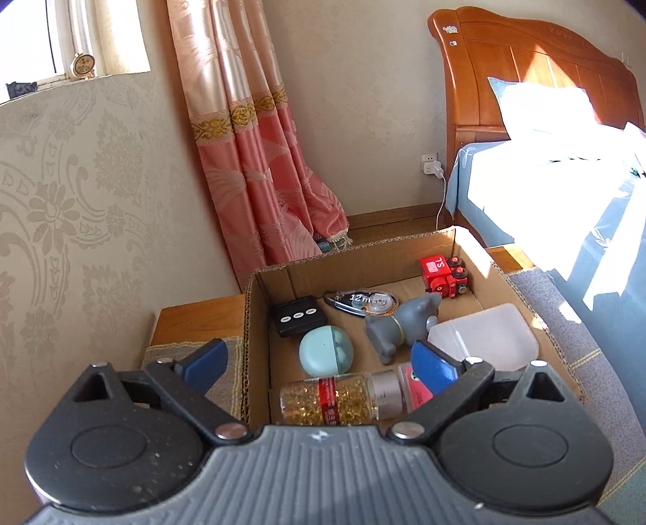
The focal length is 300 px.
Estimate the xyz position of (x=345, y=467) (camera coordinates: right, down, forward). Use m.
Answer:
(0.005, 0.038, 0.049)

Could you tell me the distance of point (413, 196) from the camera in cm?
142.9

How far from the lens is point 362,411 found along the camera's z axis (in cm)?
21.0

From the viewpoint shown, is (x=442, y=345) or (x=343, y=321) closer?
(x=442, y=345)

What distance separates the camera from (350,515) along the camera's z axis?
37mm

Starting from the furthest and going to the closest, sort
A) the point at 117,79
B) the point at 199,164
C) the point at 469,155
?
1. the point at 469,155
2. the point at 199,164
3. the point at 117,79

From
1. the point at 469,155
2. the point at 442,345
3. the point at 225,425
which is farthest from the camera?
the point at 469,155

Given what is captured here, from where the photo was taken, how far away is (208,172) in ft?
2.273

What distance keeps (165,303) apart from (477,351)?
1.500ft

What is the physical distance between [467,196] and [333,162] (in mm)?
598

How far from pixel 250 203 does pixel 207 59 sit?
0.393 metres

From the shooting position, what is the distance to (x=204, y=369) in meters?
0.114

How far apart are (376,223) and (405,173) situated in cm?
29.4

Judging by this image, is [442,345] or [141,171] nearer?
[442,345]

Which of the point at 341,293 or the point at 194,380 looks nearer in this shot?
the point at 194,380

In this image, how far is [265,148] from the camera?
2.715 feet

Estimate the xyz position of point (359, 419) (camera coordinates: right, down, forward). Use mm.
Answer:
(31, 113, 209)

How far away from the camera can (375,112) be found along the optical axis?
1.159 meters

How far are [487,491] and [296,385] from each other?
0.198 meters

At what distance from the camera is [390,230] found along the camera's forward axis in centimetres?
143.2

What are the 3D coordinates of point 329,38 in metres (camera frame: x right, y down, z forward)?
(0.042, -0.934, 0.944)

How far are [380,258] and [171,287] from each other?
1.198 ft

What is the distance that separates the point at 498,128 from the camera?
1007 mm
